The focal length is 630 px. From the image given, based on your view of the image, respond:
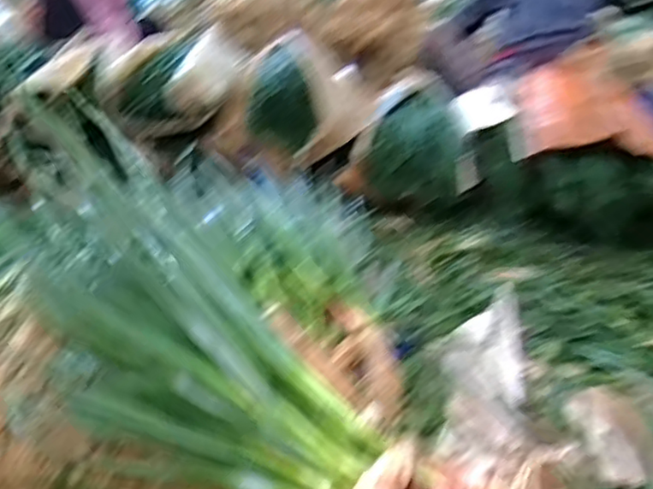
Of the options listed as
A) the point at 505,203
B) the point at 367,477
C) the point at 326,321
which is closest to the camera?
the point at 367,477

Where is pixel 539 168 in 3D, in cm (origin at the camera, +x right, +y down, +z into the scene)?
(57.7, -20.6, 182.5)

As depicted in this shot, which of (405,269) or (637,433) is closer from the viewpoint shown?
(637,433)

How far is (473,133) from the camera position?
2.075 metres

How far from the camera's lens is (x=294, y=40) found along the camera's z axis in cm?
223.2

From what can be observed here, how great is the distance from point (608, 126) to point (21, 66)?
81.21 inches

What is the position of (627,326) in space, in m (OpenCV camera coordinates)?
(0.612, 0.173, 1.364)

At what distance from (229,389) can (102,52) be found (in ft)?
7.008

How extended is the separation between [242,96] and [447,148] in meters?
0.675

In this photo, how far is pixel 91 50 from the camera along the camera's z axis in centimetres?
226.7

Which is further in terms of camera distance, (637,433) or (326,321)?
(637,433)

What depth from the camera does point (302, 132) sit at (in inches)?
83.05

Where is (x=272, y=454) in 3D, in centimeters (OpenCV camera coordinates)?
(-3.6, 13.6, 39.7)

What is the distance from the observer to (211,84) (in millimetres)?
2033

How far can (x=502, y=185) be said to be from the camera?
6.144 ft

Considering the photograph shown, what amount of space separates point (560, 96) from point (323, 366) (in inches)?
64.82

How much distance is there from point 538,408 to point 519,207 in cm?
102.5

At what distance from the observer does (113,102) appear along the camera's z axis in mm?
2114

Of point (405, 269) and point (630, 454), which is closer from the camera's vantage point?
point (630, 454)

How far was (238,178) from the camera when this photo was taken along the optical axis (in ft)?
3.339

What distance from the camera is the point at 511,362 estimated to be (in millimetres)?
920

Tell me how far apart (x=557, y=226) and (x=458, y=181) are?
11.91 inches

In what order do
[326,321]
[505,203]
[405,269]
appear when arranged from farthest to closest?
[505,203] > [405,269] > [326,321]
